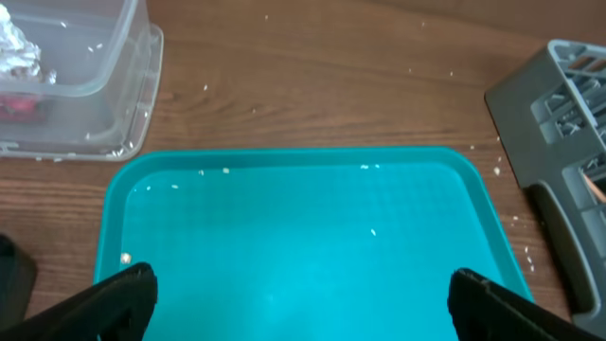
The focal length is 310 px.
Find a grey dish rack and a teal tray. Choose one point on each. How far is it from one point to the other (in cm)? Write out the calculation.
Grey dish rack: at (545, 103), depth ≈ 38.4 cm
Teal tray: at (304, 244), depth ≈ 30.7 cm
Difference across the image ≈ 34.4 cm
Depth difference = 38.4 - 30.7 = 7.7 cm
Distance = sqrt(difference across the image^2 + depth difference^2) = sqrt(34.4^2 + 7.7^2) = 35.3 cm
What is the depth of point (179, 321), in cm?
25.4
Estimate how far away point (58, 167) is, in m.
0.29
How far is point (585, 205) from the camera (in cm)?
33.9
